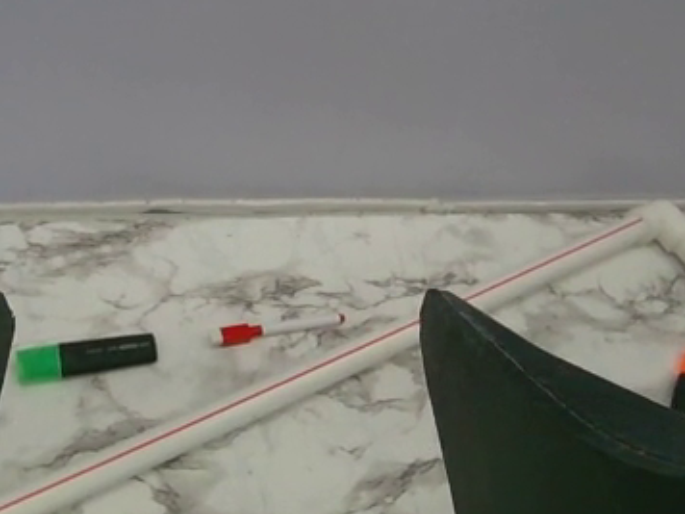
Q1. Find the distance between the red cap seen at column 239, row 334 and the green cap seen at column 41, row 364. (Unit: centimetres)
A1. About 15.3 cm

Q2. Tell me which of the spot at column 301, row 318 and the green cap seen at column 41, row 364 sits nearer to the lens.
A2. The green cap seen at column 41, row 364

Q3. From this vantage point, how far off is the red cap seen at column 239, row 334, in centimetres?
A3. About 59.9 cm

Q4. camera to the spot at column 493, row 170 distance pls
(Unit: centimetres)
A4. About 72.2 cm

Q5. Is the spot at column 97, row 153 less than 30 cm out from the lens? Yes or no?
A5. No

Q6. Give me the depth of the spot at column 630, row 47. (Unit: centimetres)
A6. About 62.3 cm

